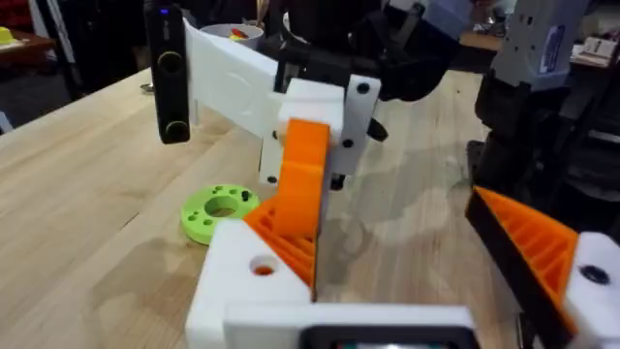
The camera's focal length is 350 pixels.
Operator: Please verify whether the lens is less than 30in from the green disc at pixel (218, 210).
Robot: Yes.
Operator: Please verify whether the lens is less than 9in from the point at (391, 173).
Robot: No.
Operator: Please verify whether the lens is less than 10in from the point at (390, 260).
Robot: No.
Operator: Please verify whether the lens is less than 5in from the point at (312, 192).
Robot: No.
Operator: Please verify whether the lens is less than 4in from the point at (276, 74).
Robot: No.
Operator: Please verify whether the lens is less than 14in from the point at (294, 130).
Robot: Yes.
